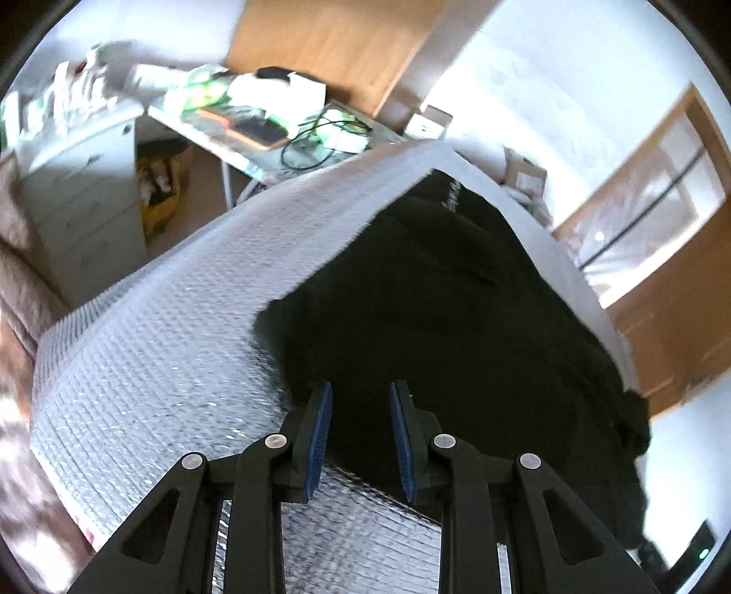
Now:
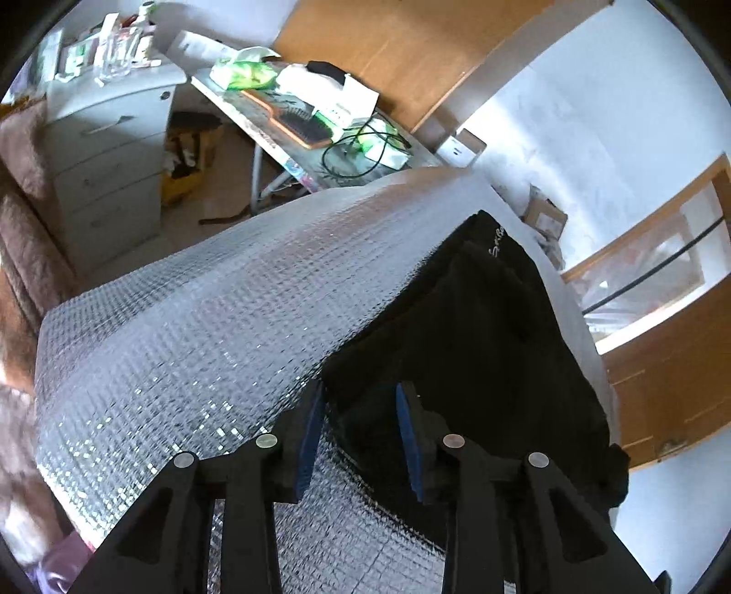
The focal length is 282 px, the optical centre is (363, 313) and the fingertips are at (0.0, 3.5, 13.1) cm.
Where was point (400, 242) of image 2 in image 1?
[342, 208]
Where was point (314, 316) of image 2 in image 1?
[253, 284]
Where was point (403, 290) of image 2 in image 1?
[343, 251]
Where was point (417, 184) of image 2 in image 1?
[365, 157]
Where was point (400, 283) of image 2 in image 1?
[341, 245]
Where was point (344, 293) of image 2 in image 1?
[282, 260]
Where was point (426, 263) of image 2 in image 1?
[370, 223]
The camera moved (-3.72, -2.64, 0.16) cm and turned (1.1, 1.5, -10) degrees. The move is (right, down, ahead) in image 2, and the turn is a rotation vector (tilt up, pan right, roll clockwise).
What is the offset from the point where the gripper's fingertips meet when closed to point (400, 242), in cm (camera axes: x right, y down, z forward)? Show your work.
Match in image 1: (342, 208)
Lens distortion: small
With the camera's turn undone = (342, 208) rotated by (-1.1, -1.5, 10) degrees = (353, 211)
Disparity in x = 353 − 400 = -47 px
Pixels from centre = 353 − 363 = -10 px
Depth = (focal length × move right − pixels from centre × move ahead) ÷ disparity = (282 × (-3.72) − (-10) × 0.16) ÷ (-47) = (-1049.04 − (-1.6)) ÷ (-47) = -1047.44 ÷ (-47) = 22.3 cm
Right of the camera ≈ 3.0 cm
Down from the camera ≈ -5.8 cm
Offset = (right, down, depth) − fingertips = (3.0, -5.8, 22.3) − (0.0, 3.5, 13.1) = (3.0, -9.3, 9.2) cm
If I closed now, would that point be between the fingertips? no
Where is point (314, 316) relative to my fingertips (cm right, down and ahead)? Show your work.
Match in image 1: (253, 284)
Lens distortion: too large to triangulate
Depth by eye ≈ 14.4 cm
Right of the camera = (x − centre x) × depth ÷ focal length = (314 − 363) × 14.4 ÷ 282 = -2.5 cm
Down from the camera = (y − centre y) × depth ÷ focal length = (316 − 313) × 14.4 ÷ 282 = 0.2 cm
Offset = (right, down, depth) − fingertips = (-2.5, 0.2, 14.4) − (0.0, 3.5, 13.1) = (-2.5, -3.3, 1.3) cm
If I closed now, would that point be between the fingertips? no
